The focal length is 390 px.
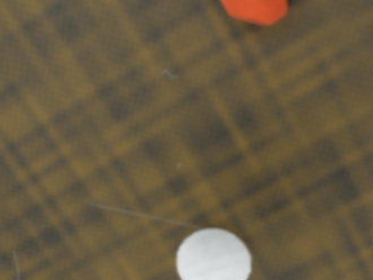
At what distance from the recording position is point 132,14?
0.103 m

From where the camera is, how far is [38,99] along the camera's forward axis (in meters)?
0.112

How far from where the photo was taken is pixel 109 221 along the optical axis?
0.378 ft

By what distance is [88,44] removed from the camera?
0.350 ft

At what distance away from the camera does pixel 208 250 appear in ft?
0.361

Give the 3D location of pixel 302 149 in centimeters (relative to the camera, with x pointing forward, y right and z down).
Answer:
(10.2, 3.2, 0.2)

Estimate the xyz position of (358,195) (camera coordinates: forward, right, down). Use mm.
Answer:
(102, 48, 15)

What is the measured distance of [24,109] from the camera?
0.113 meters

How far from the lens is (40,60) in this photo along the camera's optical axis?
0.360 feet

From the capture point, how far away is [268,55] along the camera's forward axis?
0.326 feet

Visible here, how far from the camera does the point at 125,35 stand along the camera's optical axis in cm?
10.5
